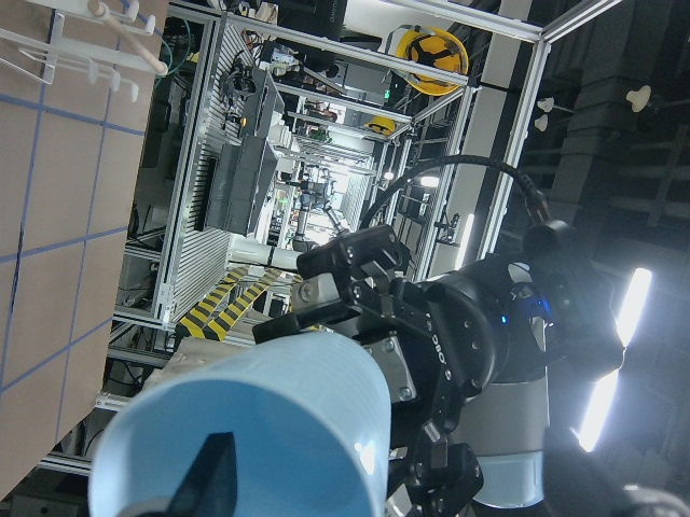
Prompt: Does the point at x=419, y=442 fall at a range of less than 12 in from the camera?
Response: yes

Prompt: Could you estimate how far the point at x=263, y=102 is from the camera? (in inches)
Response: 94.5 in

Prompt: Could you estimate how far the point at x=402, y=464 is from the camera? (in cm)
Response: 21.4 cm

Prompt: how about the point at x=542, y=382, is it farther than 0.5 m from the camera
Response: no

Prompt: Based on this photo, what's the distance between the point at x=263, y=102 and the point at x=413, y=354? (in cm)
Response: 234.5 cm

